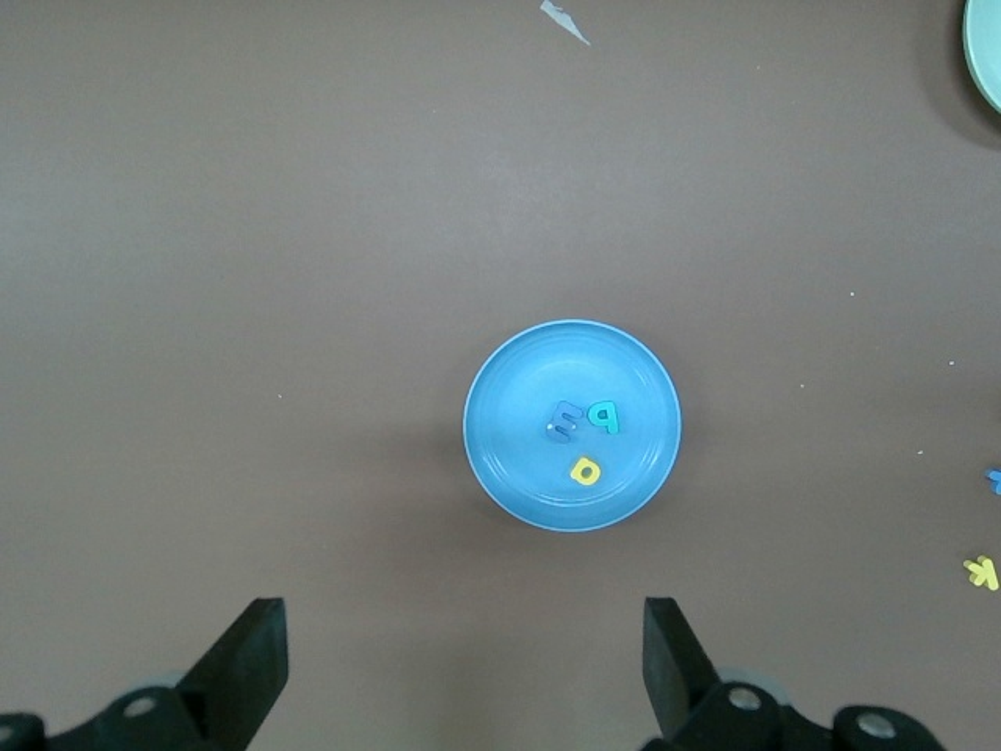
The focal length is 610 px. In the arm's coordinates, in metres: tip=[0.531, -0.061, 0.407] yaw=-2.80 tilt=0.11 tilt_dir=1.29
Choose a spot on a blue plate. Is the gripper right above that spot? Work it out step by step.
Blue plate: at (571, 423)
Where the gripper would land: (521, 373)
Offset right in the image ~ 0.046 m
Offset up in the image ~ -0.048 m
Image right, in the arm's axes = (cos(yaw), sin(yaw)) = (cos(-2.80), sin(-2.80)) = (-0.942, -0.335)
Image up, in the arm's axes = (-sin(yaw), cos(yaw)) = (0.335, -0.942)
Move = offset right * image right + offset up * image up = 0.046 * (-0.942, -0.335) + (-0.048) * (0.335, -0.942) = (-0.059, 0.030) m
Goal = tip + move = (0.531, -0.061) + (-0.059, 0.030) = (0.472, -0.031) m
Length of the move = sqrt((-0.059)**2 + 0.030**2) = 0.066 m
Lined up (within 0.02 m)? 0.066 >= 0.02, so no
